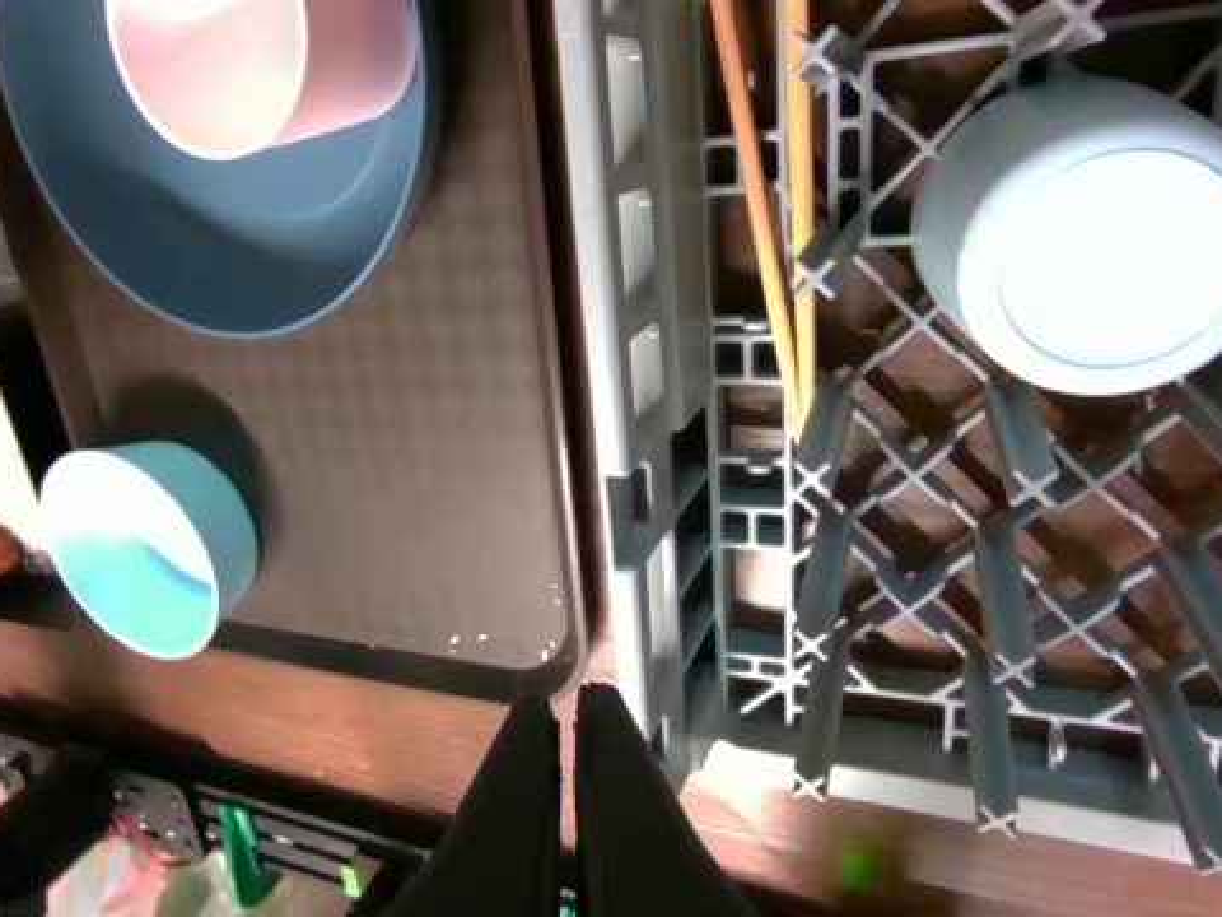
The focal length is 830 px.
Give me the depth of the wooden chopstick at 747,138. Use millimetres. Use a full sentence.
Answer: The wooden chopstick at 747,138 appears at a camera distance of 260 millimetres.
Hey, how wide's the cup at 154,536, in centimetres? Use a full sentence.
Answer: The width across the cup at 154,536 works out to 11.5 centimetres.
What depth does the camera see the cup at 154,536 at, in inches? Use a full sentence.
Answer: The cup at 154,536 sits 18.7 inches from the camera.
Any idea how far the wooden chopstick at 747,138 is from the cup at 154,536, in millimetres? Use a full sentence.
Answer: A string stretched from the wooden chopstick at 747,138 to the cup at 154,536 would measure 391 millimetres.
